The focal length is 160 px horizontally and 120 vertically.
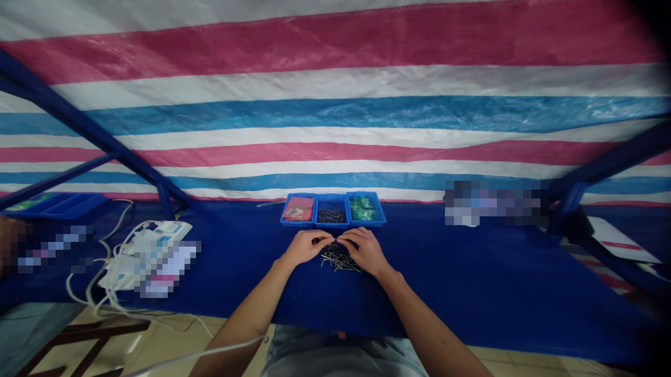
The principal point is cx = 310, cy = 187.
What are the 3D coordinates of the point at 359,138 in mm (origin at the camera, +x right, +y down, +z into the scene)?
(120, -159, 403)

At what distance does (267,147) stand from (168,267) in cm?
48.1

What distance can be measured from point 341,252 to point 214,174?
1.538 ft

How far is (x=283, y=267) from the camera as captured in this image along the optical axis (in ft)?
1.208

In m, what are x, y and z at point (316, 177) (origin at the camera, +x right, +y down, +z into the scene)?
(0.017, -0.047, 0.536)

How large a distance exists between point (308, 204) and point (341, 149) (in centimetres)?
23.2

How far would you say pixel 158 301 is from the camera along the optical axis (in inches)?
15.82

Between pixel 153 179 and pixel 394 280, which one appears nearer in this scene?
pixel 394 280

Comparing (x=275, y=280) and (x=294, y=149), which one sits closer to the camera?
(x=275, y=280)

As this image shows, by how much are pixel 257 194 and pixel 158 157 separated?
11.91 inches

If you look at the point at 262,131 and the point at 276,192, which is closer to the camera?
the point at 262,131

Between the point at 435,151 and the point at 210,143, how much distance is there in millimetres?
580

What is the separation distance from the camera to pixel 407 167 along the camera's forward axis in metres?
0.480

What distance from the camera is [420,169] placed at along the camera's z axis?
0.475m

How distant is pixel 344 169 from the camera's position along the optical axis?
508 millimetres

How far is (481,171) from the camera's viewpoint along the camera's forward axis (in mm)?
449

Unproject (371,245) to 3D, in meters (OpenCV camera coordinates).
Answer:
(0.131, 0.165, 0.355)

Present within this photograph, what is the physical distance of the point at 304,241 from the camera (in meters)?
0.389

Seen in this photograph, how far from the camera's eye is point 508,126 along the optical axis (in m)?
0.322

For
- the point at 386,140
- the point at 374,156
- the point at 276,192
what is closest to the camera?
the point at 386,140

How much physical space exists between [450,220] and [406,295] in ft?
0.877

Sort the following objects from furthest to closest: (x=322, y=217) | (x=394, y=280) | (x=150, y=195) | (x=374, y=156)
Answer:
1. (x=150, y=195)
2. (x=322, y=217)
3. (x=374, y=156)
4. (x=394, y=280)

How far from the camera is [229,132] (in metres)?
0.426
